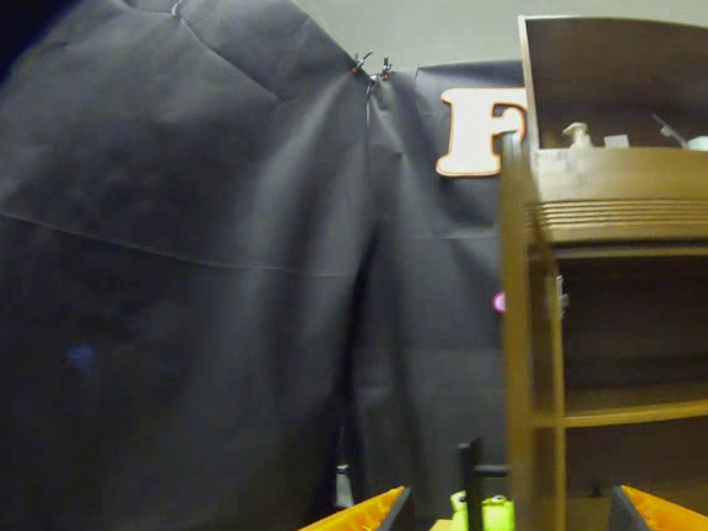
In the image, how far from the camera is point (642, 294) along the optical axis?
56.4 centimetres

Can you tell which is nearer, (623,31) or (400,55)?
(623,31)

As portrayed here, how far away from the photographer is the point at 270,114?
63.3 centimetres

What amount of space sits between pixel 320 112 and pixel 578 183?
1.803 ft

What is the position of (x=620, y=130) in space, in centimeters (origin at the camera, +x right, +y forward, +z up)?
(51.7, 64.6, 35.3)

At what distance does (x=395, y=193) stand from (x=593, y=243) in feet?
1.749

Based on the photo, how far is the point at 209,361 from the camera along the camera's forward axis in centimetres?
46.3

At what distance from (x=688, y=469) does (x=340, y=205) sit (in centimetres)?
89.4

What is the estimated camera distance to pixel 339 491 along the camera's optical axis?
63.4 centimetres

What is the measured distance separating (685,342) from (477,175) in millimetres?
576

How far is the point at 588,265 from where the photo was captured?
411 millimetres

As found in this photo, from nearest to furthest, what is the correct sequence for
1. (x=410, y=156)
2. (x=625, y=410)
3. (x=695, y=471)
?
(x=625, y=410)
(x=695, y=471)
(x=410, y=156)

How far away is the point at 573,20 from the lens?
0.490m

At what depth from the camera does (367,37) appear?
1.049m

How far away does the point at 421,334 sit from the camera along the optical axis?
75.4cm

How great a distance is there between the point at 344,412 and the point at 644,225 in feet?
1.916

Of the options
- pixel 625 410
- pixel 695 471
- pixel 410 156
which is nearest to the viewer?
pixel 625 410

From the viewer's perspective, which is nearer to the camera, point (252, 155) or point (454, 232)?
point (252, 155)

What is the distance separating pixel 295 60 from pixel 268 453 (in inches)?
29.91

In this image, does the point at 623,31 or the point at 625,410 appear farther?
the point at 623,31

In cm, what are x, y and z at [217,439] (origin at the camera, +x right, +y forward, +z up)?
(-19.3, 43.3, -22.7)

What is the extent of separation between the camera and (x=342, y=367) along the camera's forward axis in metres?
0.638

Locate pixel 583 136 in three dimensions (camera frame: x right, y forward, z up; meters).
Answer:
(0.406, 0.623, 0.299)
